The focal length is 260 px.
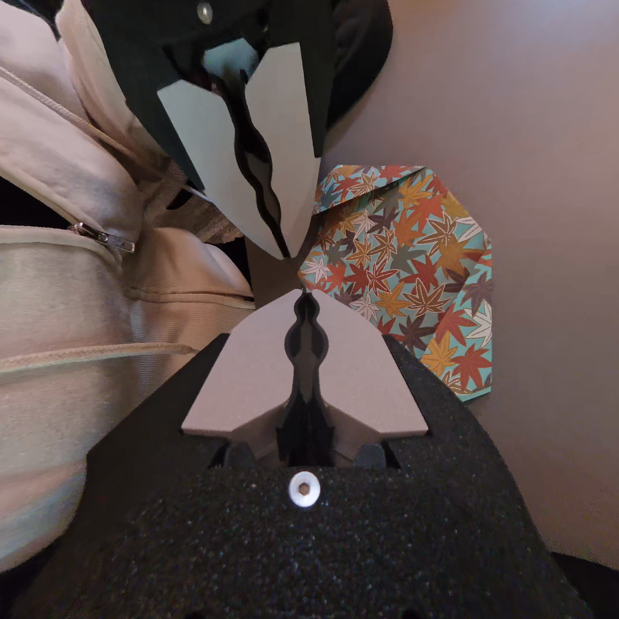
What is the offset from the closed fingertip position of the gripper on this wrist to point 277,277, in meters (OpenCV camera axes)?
(-0.021, -0.014, 0.038)

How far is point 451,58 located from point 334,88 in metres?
0.064

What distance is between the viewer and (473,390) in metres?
0.111

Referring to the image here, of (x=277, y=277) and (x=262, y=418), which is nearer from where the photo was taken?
(x=262, y=418)

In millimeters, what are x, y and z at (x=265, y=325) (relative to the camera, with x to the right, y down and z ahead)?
(-17, 6, 100)

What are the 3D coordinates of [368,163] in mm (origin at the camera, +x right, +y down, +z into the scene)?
(36, -88, 156)

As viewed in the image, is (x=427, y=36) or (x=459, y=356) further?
(x=427, y=36)

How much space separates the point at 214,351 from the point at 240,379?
1.6 cm

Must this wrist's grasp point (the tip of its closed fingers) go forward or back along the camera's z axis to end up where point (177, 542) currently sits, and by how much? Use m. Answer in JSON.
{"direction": "back", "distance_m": 0.101}

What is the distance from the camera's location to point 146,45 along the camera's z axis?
0.331ft

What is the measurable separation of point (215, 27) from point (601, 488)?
0.698 ft

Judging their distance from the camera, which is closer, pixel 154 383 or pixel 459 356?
pixel 459 356

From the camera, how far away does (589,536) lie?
3.43 inches

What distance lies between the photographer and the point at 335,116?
0.566ft

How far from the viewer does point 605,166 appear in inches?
3.90

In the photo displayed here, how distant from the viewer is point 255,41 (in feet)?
0.336

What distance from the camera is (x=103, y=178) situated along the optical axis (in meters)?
0.165

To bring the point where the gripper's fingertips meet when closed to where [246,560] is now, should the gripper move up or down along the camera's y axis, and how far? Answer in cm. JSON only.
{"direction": "down", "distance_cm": 4.8}

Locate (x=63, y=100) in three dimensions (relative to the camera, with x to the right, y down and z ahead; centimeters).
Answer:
(-19.6, -16.6, 20.6)

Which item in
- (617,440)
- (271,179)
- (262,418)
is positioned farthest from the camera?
(271,179)

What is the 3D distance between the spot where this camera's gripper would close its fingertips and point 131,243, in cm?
11.8

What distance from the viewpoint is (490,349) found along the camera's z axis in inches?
4.32

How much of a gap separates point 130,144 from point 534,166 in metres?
0.324

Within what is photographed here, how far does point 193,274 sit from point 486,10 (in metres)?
0.253

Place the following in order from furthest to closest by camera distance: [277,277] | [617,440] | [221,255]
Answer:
[221,255] > [277,277] > [617,440]

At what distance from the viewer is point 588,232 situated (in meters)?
0.099

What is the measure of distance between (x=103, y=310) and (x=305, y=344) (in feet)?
0.385
